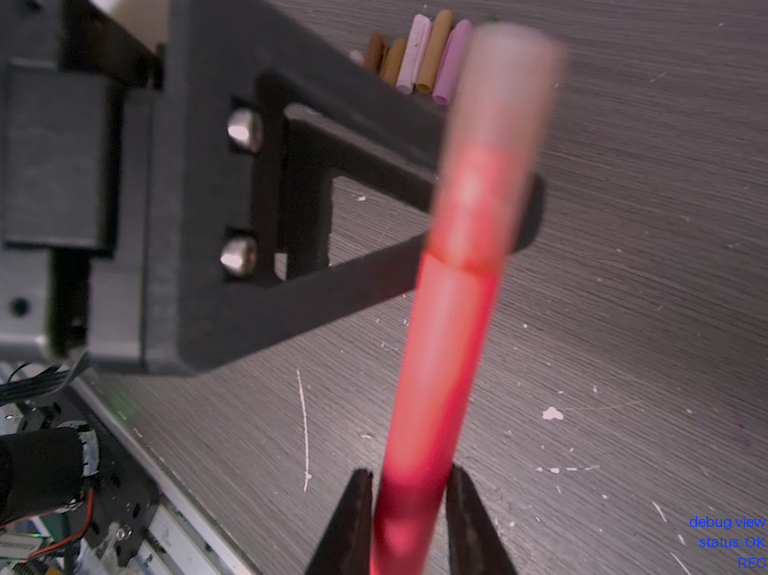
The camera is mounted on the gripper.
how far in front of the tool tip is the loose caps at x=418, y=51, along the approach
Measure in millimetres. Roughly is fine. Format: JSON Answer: {"answer_mm": 274}
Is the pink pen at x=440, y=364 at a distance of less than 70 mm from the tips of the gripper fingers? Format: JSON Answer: {"answer": true}
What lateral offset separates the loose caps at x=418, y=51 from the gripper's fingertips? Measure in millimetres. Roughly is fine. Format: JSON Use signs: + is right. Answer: {"right_mm": 7}
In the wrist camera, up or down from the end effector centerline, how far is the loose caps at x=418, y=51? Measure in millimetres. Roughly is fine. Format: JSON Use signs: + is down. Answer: {"down_mm": -87}
